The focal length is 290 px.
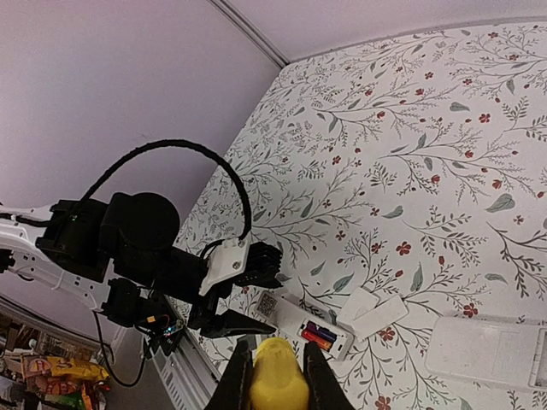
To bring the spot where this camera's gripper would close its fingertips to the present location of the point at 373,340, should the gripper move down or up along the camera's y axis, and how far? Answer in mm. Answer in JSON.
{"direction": "down", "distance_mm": 91}

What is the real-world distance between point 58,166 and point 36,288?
0.333m

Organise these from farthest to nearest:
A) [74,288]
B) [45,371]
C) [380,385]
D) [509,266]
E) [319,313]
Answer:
1. [45,371]
2. [74,288]
3. [319,313]
4. [380,385]
5. [509,266]

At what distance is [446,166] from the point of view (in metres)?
0.309

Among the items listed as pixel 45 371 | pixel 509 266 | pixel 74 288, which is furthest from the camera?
pixel 45 371

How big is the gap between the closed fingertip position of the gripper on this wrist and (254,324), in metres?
0.233

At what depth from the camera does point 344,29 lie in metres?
0.603

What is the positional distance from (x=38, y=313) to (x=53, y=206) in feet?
1.882

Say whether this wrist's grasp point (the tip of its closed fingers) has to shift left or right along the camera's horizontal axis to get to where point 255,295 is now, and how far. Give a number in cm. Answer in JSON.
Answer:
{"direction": "left", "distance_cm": 2.9}

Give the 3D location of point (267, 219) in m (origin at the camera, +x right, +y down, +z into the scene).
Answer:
(-0.013, 0.026, 0.501)

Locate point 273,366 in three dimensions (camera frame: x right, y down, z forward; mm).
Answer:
(0, 47, 76)

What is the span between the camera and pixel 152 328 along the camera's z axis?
1.715 feet

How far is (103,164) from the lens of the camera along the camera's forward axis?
63.2cm

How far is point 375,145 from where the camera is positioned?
16.11 inches

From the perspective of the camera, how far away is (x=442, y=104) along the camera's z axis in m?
0.352

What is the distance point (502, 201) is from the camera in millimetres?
240

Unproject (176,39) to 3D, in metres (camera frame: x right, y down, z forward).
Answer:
(-0.265, -0.443, 0.673)

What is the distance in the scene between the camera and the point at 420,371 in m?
0.219

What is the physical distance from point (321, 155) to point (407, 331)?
0.317 meters

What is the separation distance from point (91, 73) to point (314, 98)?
53.9 cm

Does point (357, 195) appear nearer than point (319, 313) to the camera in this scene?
No

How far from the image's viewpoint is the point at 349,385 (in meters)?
0.260

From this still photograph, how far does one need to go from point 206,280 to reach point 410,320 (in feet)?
0.706

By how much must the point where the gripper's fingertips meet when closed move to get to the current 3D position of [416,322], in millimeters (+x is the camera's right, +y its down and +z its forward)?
(139, 65, 156)

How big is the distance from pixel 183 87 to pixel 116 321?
59.0 centimetres
